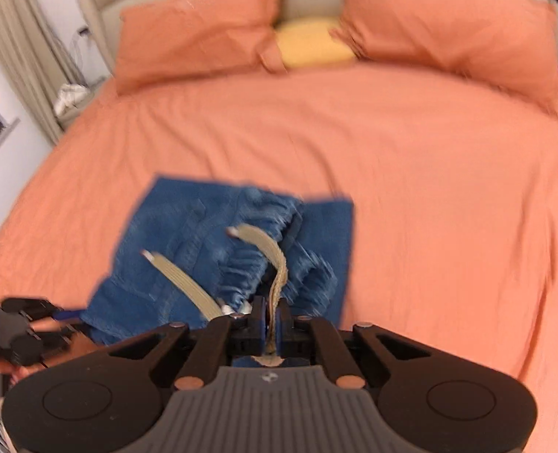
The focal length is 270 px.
[request] Report the depth value at the yellow cushion. Report lengths in cm. Answer in a sentence.
[reply] The camera is 58.3 cm from the yellow cushion.
[request] depth from camera for the spot at pixel column 145, row 64
Report lengths in cm. Tell me briefly.
[reply] 69.4 cm.
